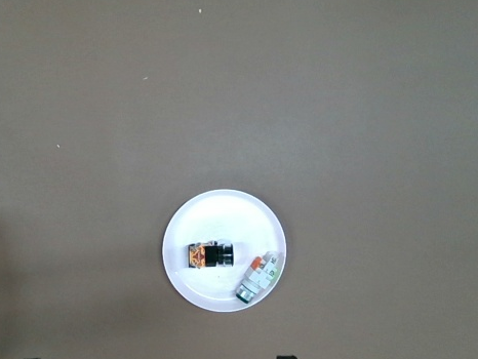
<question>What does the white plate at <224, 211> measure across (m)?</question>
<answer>0.186m.</answer>
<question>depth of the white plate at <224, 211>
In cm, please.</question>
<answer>60.4cm.</answer>
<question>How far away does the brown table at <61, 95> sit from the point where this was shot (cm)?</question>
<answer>60.1cm.</answer>
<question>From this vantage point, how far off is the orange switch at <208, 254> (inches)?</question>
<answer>22.9in.</answer>
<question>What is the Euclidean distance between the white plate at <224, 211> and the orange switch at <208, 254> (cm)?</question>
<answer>7.2cm.</answer>
